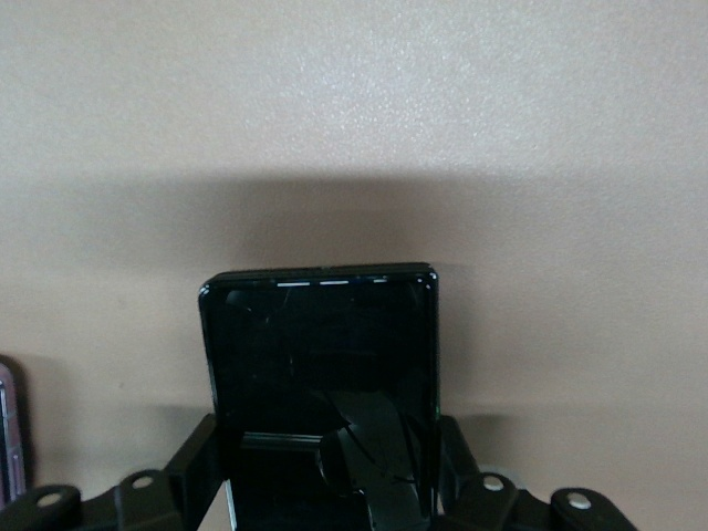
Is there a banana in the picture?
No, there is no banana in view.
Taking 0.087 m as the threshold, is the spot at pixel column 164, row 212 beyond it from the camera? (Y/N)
Y
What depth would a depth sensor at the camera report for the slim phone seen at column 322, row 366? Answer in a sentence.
The distance from the camera to the slim phone seen at column 322, row 366 is 0.129 m.
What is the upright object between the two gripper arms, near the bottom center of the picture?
A black, glossy, phone-like slab
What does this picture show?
A glossy black rectangular device sits between black gripper arms against a plain beige surface, with part of another object at the left edge.
